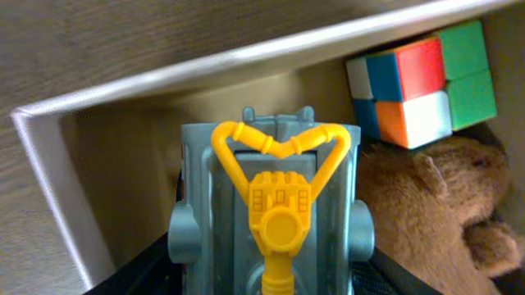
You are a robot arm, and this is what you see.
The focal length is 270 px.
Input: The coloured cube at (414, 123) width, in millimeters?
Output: about 23 mm
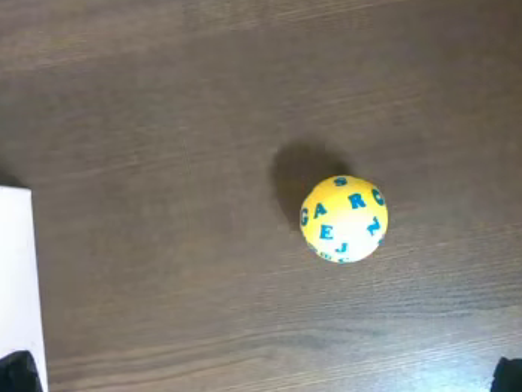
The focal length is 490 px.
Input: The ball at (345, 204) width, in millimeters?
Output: about 63 mm
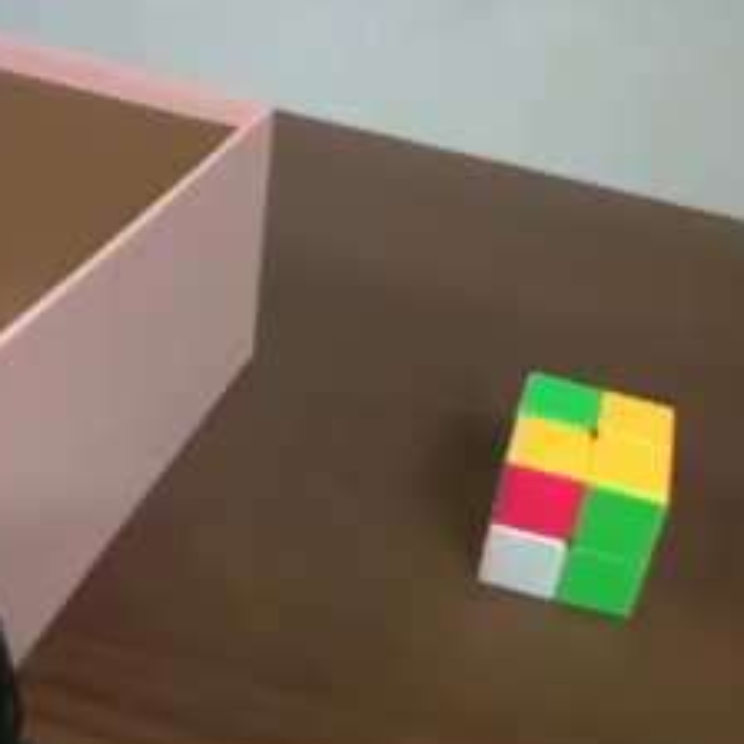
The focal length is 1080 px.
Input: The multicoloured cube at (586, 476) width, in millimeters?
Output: about 49 mm
